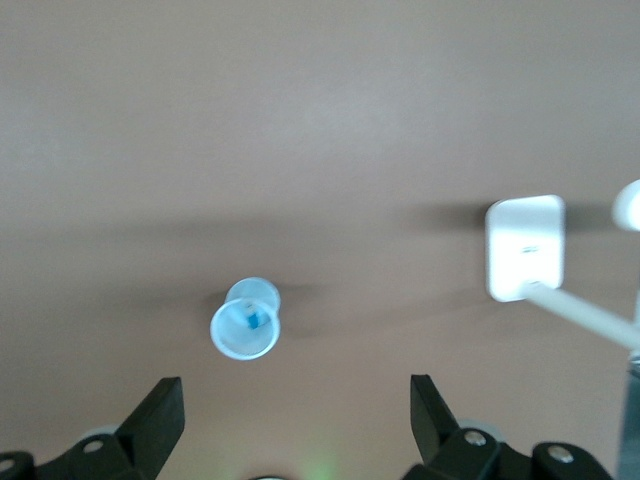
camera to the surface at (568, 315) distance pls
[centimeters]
I'd estimate 51.3 cm.
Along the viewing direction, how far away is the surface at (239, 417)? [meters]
It's about 0.664 m away.
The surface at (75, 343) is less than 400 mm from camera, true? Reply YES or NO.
NO
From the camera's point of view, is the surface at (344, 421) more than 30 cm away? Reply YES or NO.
YES
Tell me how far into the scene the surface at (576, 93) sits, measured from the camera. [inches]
Depth: 23.2 in.
